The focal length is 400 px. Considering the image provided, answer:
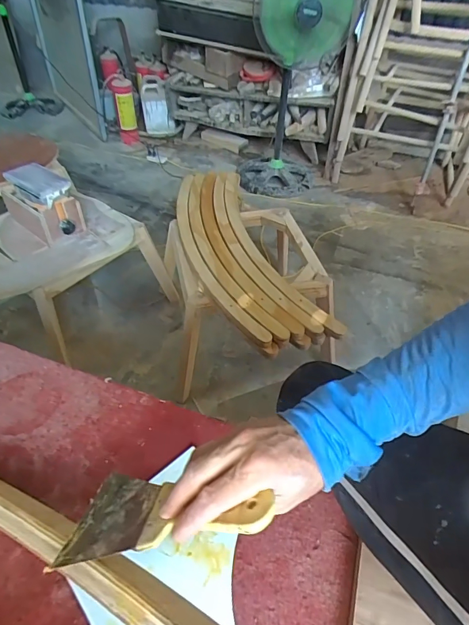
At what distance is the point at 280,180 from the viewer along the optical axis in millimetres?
2469

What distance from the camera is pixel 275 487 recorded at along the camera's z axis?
30.8 centimetres

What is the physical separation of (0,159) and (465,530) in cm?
196.4

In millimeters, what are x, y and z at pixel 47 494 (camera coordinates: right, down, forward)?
(-221, 216, 467)

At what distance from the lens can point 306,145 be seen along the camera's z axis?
2.684 metres

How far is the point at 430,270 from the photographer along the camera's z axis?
1.938 m

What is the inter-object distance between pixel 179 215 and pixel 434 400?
3.978ft

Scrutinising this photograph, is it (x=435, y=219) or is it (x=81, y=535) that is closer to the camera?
(x=81, y=535)

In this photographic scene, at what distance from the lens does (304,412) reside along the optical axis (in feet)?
1.133

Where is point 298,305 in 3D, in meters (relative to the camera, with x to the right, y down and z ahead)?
(0.175, -0.018, 1.080)

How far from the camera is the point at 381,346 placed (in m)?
1.604

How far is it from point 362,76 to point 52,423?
247.4cm

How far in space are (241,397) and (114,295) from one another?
73.6 centimetres

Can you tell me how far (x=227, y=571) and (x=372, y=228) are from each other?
6.858 feet

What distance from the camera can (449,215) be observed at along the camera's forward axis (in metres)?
2.344

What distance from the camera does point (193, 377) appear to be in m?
1.408

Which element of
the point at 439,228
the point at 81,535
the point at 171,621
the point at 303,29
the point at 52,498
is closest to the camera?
the point at 171,621

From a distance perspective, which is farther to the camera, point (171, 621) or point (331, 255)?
point (331, 255)

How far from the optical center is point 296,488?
0.313m

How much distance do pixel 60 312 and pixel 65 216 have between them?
0.576 metres

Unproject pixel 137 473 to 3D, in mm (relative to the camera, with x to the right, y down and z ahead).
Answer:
(-121, 200, 491)

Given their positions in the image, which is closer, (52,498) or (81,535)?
(81,535)

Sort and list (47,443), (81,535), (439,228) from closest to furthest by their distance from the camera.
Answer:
(81,535) → (47,443) → (439,228)
